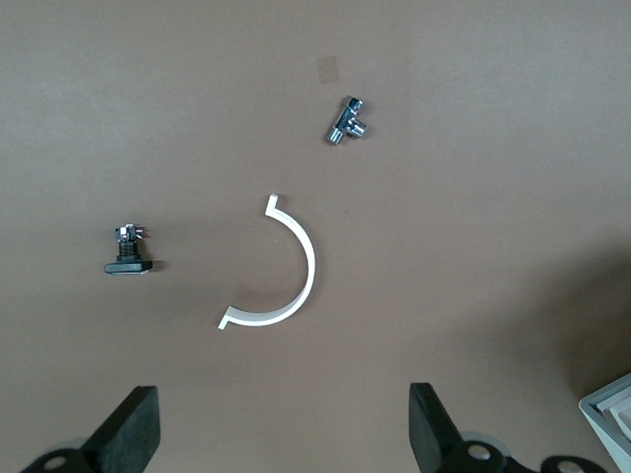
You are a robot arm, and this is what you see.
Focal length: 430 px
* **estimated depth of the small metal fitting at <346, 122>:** 511 mm
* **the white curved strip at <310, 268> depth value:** 556 mm
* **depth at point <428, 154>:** 531 mm
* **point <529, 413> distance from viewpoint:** 603 mm
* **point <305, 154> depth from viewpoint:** 536 mm
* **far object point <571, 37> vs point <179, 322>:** point <179, 322>
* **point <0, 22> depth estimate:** 514 mm
